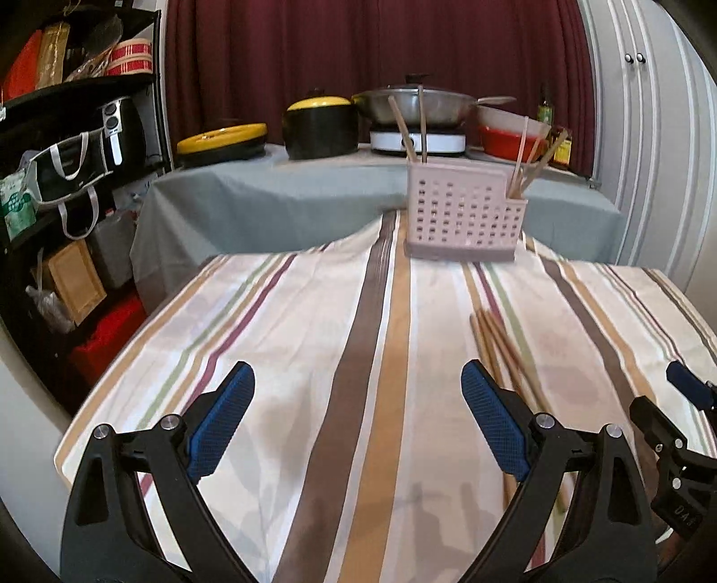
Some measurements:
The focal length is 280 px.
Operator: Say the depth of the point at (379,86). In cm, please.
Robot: 83.8 cm
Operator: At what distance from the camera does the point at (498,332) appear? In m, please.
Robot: 0.274 m
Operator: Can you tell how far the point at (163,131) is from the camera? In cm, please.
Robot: 76.5 cm
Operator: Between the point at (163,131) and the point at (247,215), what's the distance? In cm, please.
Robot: 70.4 cm
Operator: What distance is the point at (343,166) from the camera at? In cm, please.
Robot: 60.7 cm
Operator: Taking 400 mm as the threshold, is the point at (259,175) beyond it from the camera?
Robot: Yes
